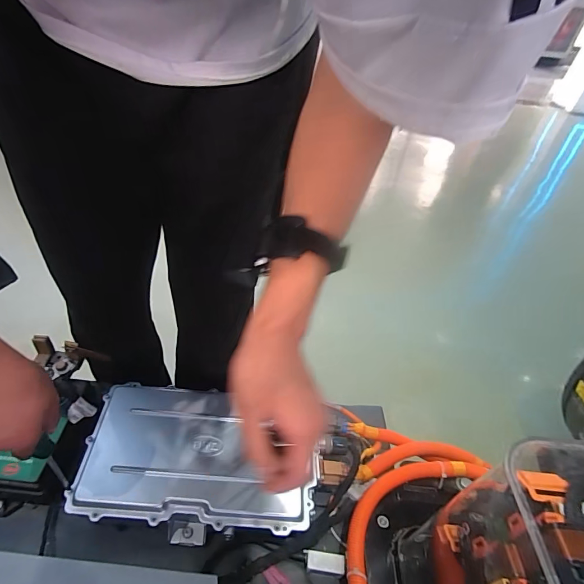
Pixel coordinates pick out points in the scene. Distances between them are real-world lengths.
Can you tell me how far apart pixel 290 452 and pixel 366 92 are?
10.03 inches

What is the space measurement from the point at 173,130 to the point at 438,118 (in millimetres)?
299

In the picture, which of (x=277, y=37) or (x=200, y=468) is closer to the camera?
(x=277, y=37)

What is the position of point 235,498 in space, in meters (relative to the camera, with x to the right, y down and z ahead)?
(-0.075, 0.272, 0.442)

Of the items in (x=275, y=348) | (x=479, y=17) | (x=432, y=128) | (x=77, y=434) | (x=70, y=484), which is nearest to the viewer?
(x=479, y=17)

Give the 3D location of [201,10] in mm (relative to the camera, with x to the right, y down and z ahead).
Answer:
(-89, -255, 378)

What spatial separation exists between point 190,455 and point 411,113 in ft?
1.501

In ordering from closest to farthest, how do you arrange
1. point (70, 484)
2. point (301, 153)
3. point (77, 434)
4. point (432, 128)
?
point (432, 128) → point (301, 153) → point (70, 484) → point (77, 434)

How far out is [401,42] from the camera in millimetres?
245

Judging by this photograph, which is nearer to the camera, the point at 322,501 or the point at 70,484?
the point at 70,484

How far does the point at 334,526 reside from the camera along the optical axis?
0.501 m

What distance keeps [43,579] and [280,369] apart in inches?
16.00

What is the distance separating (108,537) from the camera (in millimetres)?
442

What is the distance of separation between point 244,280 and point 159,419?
0.808 feet

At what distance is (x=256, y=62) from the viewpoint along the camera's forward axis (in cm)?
40.2

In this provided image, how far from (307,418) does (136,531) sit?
0.390 meters

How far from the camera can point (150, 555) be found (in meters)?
0.443

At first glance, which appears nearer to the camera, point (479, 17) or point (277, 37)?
point (479, 17)

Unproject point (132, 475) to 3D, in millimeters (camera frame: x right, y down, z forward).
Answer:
(-214, 246, 442)

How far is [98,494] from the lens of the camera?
416 mm

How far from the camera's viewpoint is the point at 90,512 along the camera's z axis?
412 mm

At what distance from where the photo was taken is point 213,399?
547mm

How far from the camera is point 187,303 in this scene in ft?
1.811
